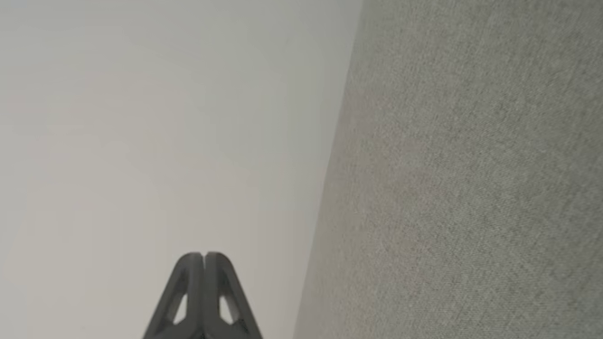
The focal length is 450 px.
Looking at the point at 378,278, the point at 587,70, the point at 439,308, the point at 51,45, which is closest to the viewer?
the point at 587,70

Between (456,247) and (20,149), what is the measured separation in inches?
22.22

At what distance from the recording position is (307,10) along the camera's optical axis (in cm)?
58.7

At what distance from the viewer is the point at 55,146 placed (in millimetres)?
569

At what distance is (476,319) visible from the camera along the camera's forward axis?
209mm

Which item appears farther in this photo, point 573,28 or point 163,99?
point 163,99

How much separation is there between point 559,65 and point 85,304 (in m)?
0.640

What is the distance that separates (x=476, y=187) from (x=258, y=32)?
439 mm

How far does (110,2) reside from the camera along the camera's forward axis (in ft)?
1.711

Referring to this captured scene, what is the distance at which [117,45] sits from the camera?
1.793ft

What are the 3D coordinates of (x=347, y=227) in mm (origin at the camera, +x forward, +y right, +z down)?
(353, 34, 44)

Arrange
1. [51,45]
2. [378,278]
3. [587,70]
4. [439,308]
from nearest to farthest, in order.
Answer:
[587,70]
[439,308]
[378,278]
[51,45]

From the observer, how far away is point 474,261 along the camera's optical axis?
0.211m

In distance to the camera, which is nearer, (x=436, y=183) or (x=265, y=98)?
(x=436, y=183)

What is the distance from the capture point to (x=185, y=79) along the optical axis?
1.939ft

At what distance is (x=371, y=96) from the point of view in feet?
1.037

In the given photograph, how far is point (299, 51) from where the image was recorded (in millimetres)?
608

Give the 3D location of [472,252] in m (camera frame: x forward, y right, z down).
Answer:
(0.212, 0.072, 0.036)

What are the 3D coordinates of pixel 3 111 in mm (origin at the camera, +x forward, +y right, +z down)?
(531, -396, -80)

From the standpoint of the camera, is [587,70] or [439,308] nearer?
[587,70]

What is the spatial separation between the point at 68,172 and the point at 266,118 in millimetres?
293

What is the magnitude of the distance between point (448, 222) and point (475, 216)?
1.8cm

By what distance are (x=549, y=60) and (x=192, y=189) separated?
0.551 meters
